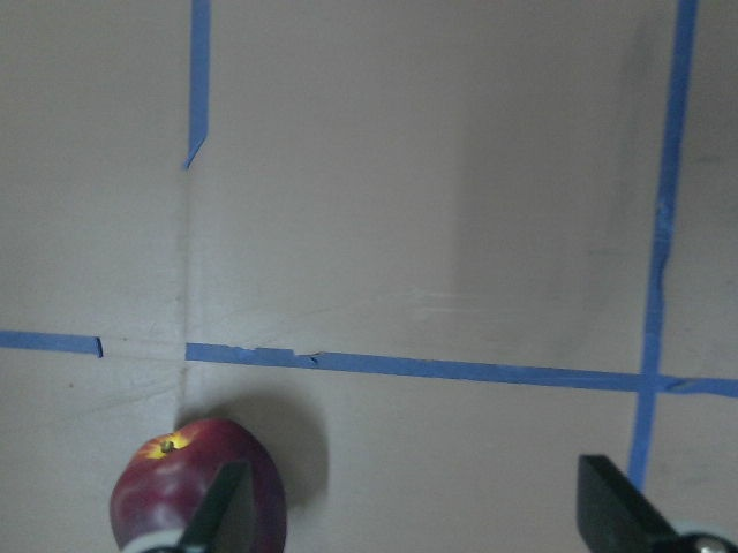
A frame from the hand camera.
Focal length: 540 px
- the apple in-plane end effector correction (cm): left by 11, down by 4
- fingertips to the apple along approach axis (cm): 8
